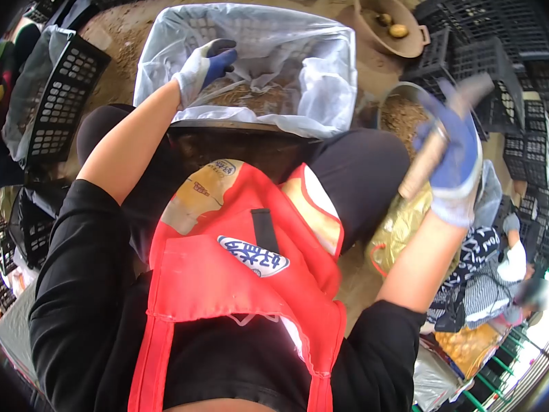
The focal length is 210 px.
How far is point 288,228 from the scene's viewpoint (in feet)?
1.28

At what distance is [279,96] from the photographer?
0.66m

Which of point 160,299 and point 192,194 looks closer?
point 160,299

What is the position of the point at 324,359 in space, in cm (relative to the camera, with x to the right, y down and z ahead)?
(4.7, 15.0, 16.2)

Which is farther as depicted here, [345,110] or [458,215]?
[345,110]

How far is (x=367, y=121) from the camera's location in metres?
0.73

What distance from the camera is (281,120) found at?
0.44 meters

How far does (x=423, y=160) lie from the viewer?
0.21 m

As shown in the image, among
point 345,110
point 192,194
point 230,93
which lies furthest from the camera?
point 230,93

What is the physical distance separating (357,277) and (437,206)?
0.81 metres

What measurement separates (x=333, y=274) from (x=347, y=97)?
383 mm

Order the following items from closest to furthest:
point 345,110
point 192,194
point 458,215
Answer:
point 458,215 → point 192,194 → point 345,110

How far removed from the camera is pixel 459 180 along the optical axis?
158 millimetres

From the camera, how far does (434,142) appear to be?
7.54 inches

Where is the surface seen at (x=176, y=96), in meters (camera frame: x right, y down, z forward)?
(-0.155, -0.170, 0.273)

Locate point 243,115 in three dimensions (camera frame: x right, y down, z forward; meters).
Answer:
(-0.073, -0.207, 0.449)

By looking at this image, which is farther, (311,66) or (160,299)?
(311,66)

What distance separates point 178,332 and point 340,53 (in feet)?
2.01

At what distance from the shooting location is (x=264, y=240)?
32.4cm

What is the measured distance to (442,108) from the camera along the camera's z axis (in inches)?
6.60

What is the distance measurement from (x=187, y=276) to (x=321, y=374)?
0.17 metres

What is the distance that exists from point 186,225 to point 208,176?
12.1cm

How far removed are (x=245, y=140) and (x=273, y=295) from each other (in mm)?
599
